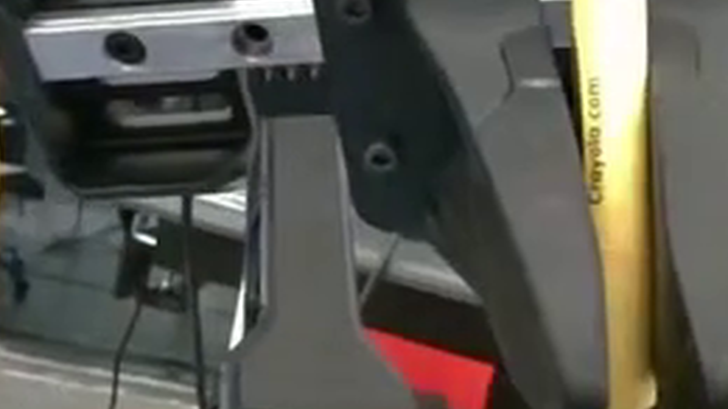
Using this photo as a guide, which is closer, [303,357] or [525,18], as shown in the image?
[525,18]

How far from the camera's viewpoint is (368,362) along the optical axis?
333 mm

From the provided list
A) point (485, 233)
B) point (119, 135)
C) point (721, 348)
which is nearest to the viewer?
point (721, 348)

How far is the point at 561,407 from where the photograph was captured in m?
0.09

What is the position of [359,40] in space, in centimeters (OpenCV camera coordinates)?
(0.0, -2.2, 12.8)

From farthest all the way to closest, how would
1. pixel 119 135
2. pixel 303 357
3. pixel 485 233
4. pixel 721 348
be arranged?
pixel 303 357, pixel 119 135, pixel 485 233, pixel 721 348

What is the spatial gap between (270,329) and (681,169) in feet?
0.84

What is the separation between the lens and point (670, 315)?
89 mm

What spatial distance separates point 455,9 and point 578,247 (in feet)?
0.12

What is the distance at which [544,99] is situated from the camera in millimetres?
107

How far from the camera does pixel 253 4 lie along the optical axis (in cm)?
15.4

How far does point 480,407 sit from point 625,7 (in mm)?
622

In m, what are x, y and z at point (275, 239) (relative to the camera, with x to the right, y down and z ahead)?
(-0.034, 0.015, 0.372)

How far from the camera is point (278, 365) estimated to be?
12.69 inches

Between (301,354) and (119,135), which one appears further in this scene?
(301,354)

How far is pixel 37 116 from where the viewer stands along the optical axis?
0.16 metres

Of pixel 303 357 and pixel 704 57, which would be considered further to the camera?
pixel 303 357

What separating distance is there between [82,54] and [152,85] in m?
0.01

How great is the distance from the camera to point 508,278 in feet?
0.32

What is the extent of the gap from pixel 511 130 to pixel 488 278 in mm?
18

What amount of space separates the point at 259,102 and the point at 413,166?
1.45 inches

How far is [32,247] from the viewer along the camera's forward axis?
308.7 centimetres

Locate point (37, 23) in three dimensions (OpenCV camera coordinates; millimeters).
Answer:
(-51, -28, 156)
